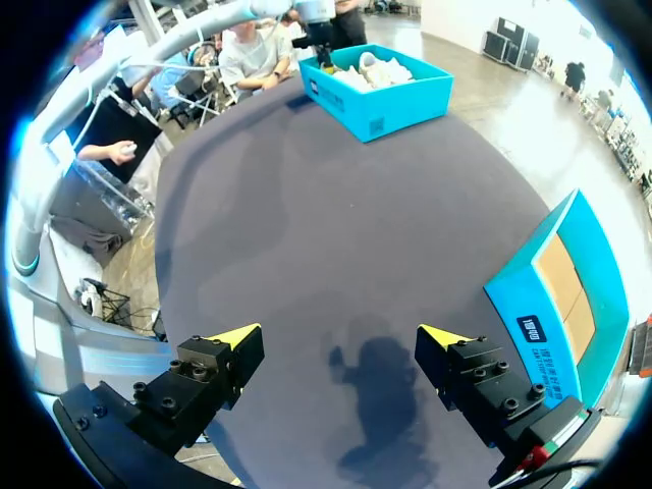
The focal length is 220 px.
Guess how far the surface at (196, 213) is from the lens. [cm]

46.6 cm

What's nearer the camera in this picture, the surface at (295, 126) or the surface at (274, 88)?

the surface at (295, 126)

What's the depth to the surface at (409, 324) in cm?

32.0 cm

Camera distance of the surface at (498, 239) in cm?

34.6 cm

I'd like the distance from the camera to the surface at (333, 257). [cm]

37.7 cm

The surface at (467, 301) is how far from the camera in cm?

31.8 cm

